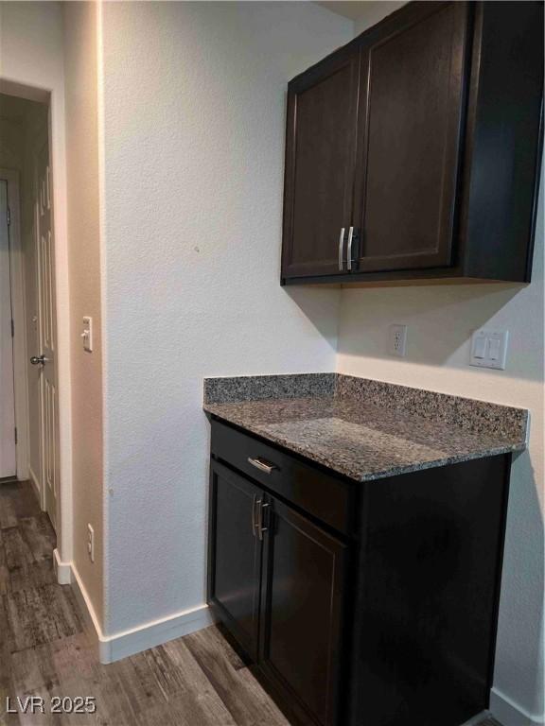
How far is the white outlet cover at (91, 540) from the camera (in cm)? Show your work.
Endpoints: (90, 523), (91, 561)
Physical size ≈ 14.6 cm
Apparent size = √((91 − 90)² + (561 − 523)²) = 38 px
Focal length ≈ 460 px
Distance from the camera = focal length × physical size ÷ apparent size = 460 × 14.6 ÷ 38 = 176.7 cm
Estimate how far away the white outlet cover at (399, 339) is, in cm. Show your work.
Endpoints: (398, 324), (396, 357)
Physical size ≈ 12.4 cm
Apparent size = √((398 − 396)² + (357 − 324)²) = 33 px
Distance from the camera = focal length × physical size ÷ apparent size = 460 × 12.4 ÷ 33 = 172.8 cm
